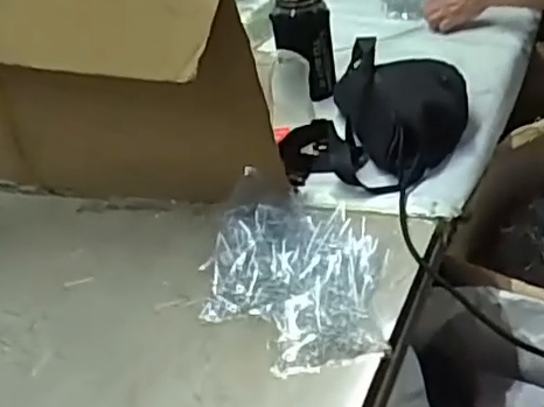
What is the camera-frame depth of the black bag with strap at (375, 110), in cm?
89.7
